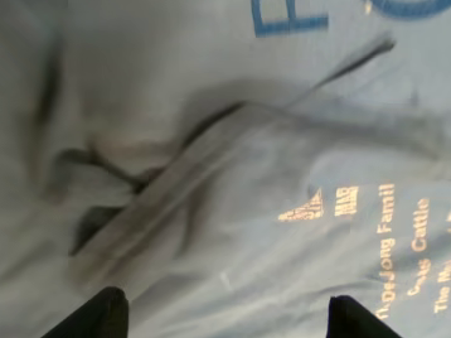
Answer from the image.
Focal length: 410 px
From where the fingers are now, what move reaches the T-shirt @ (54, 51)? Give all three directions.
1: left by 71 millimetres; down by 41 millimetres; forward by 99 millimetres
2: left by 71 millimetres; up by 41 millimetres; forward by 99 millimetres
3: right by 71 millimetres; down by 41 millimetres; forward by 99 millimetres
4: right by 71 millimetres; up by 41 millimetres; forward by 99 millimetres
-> 2: left by 71 millimetres; up by 41 millimetres; forward by 99 millimetres
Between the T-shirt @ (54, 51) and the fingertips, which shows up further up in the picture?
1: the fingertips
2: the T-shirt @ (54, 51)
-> 2: the T-shirt @ (54, 51)
